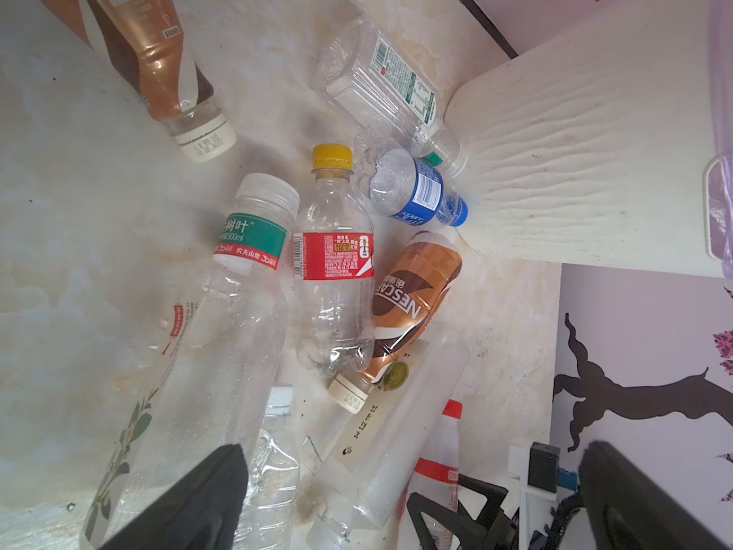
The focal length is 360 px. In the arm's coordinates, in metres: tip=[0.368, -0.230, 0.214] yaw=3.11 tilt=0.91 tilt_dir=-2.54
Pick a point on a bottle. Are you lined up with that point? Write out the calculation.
Bottle: pixel (332, 239)
Where the gripper would land if it went straight down: (216, 368)
Error right in the image: about 0.074 m
Error up in the image: about 0.070 m
Image right, in the arm's axes = (cos(yaw), sin(yaw)) = (cos(3.11), sin(3.11)) = (-1.000, 0.032)
Image up, in the arm's axes = (-sin(yaw), cos(yaw)) = (-0.032, -1.000)
Move = error right * image right + error up * image up = 0.074 * (-1.000, 0.032) + 0.070 * (-0.032, -1.000) = (-0.076, -0.068) m
Goal = tip + move = (0.368, -0.230) + (-0.076, -0.068) = (0.292, -0.298) m
Distance to move = sqrt((-0.076)^2 + (-0.068)^2) = 0.102 m
Lined up (within 0.02 m)? 0.102 >= 0.02, so no
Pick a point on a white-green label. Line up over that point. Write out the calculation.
White-green label: pixel (389, 64)
Where the gripper would land if it went straight down: (216, 368)
Error right in the image: about 0.118 m
Error up in the image: about 0.200 m
Image right, in the arm's axes = (cos(yaw), sin(yaw)) = (cos(3.11), sin(3.11)) = (-1.000, 0.032)
Image up, in the arm's axes = (-sin(yaw), cos(yaw)) = (-0.032, -1.000)
Move = error right * image right + error up * image up = 0.118 * (-1.000, 0.032) + 0.200 * (-0.032, -1.000) = (-0.124, -0.196) m
Goal = tip + move = (0.368, -0.230) + (-0.124, -0.196) = (0.244, -0.426) m
Distance to move = sqrt((-0.124)^2 + (-0.196)^2) = 0.232 m
Already lined up (within 0.02 m)? 0.232 >= 0.02, so no
